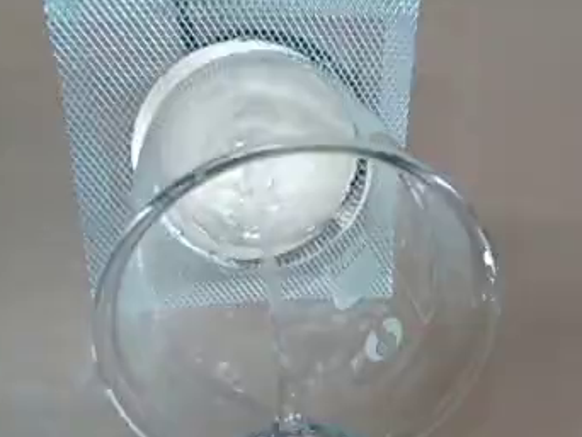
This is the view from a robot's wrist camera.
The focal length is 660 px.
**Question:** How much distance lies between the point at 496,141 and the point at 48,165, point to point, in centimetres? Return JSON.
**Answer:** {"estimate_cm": 26.3}

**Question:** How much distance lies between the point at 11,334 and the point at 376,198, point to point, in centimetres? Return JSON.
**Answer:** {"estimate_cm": 27.2}

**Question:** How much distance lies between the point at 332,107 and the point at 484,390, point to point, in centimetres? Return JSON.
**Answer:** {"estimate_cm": 33.1}

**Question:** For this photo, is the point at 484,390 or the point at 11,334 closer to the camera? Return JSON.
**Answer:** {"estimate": "point at 11,334"}

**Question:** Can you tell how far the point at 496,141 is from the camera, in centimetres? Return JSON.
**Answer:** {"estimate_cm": 40.5}

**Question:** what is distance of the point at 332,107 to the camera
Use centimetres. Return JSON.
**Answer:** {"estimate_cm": 24.3}

